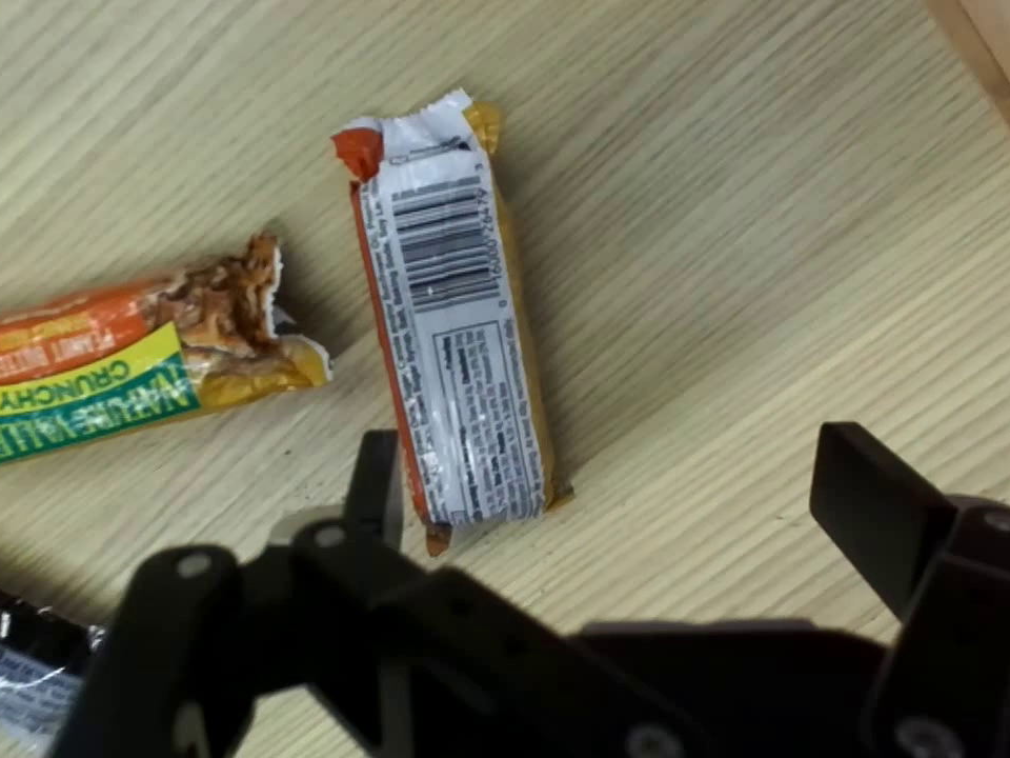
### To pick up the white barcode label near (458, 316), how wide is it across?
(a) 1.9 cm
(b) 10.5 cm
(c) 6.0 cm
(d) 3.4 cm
(d) 3.4 cm

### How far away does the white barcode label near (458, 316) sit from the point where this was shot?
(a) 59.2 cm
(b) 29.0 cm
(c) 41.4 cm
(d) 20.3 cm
(d) 20.3 cm

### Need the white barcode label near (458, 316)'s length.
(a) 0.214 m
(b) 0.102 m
(b) 0.102 m

